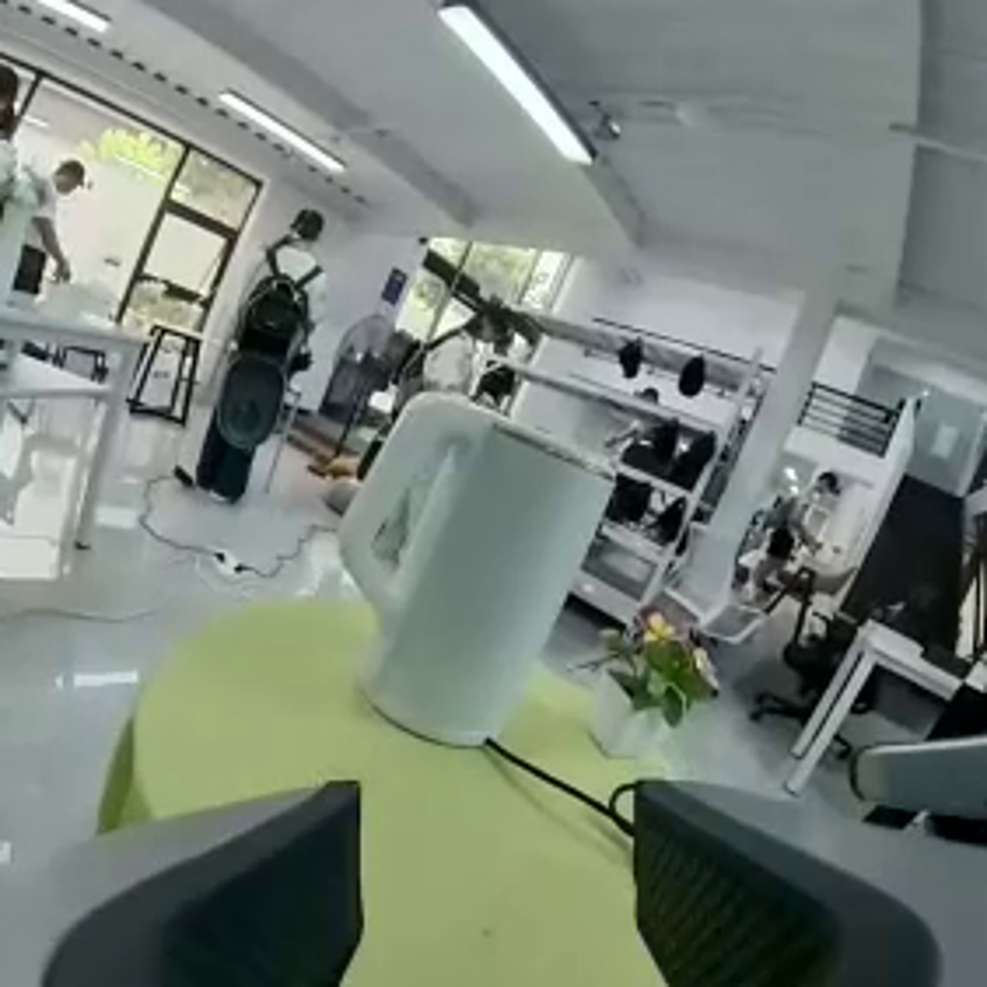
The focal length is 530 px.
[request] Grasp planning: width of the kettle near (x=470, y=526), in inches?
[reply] approximately 6.9in
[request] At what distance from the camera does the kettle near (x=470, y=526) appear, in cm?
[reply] approximately 37.9cm
